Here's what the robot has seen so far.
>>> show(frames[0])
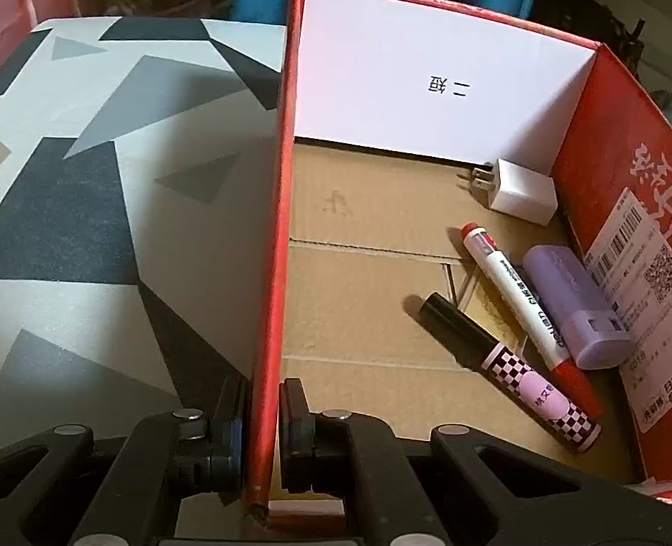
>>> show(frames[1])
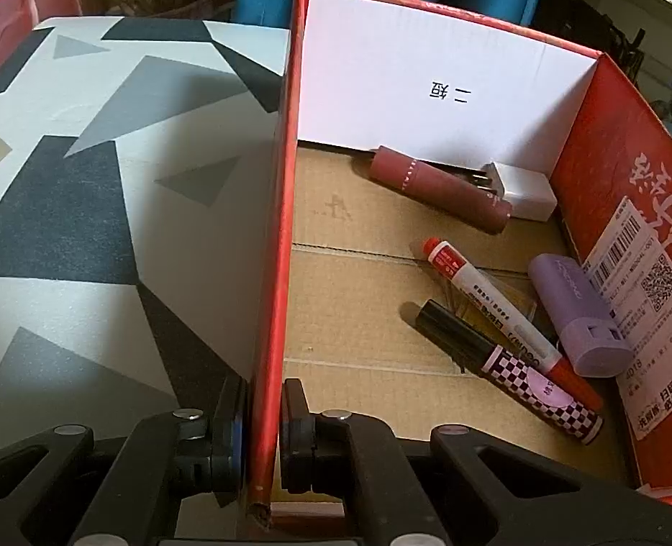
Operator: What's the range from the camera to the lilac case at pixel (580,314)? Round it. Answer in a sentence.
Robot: The estimated depth of the lilac case at pixel (580,314) from the camera is 30 centimeters.
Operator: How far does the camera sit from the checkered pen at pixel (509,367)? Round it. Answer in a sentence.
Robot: In this image, the depth of the checkered pen at pixel (509,367) is roughly 28 centimeters.
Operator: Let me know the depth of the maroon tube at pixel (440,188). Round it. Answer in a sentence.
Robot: The distance from the camera to the maroon tube at pixel (440,188) is 36 centimeters.
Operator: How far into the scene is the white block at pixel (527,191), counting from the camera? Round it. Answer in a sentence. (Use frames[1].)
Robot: In camera coordinates, the white block at pixel (527,191) has a depth of 37 centimeters.
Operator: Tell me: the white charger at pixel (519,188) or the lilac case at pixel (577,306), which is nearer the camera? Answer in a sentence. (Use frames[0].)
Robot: Depth-wise, of the white charger at pixel (519,188) and the lilac case at pixel (577,306), the nearer is the lilac case.
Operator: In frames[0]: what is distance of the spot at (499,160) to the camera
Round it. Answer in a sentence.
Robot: Measured from the camera, the spot at (499,160) is 38 centimeters away.
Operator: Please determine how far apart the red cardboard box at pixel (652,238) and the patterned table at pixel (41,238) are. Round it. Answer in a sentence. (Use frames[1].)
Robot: A string stretched from the red cardboard box at pixel (652,238) to the patterned table at pixel (41,238) would measure 37 centimeters.
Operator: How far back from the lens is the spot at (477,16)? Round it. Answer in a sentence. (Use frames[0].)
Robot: The spot at (477,16) is at a depth of 32 centimeters.
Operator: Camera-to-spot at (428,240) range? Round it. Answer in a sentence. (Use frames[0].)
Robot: The camera's distance to the spot at (428,240) comes out to 34 centimeters.
